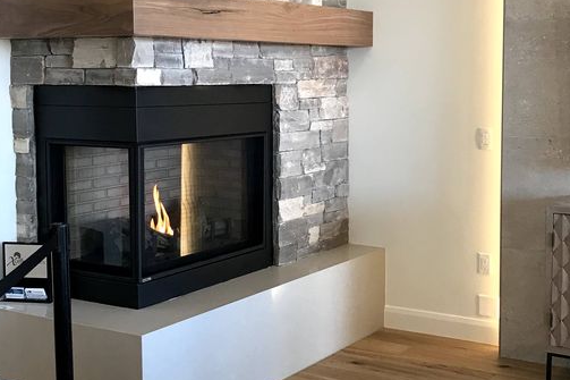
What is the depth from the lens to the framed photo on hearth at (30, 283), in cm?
355.5
